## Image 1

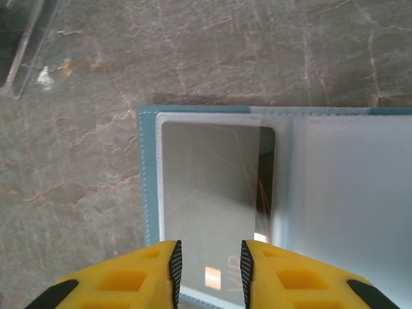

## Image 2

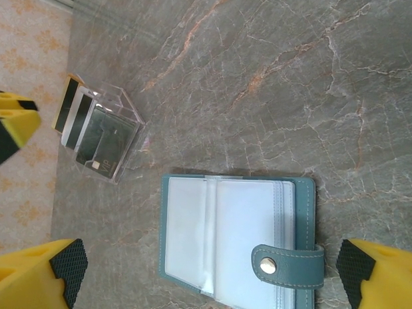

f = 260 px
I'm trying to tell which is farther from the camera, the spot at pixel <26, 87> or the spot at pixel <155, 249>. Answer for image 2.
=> spot at pixel <26, 87>
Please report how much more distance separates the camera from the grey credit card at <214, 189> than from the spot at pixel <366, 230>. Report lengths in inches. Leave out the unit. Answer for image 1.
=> 1.1
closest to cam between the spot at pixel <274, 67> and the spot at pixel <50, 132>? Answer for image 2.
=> spot at pixel <274, 67>
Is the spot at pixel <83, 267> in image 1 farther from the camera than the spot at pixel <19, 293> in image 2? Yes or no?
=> yes
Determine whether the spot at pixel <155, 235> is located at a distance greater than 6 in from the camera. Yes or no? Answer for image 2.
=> yes
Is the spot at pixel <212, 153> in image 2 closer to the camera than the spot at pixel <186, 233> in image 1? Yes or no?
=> no
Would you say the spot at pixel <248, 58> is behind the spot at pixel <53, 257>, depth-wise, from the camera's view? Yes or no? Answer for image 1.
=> no
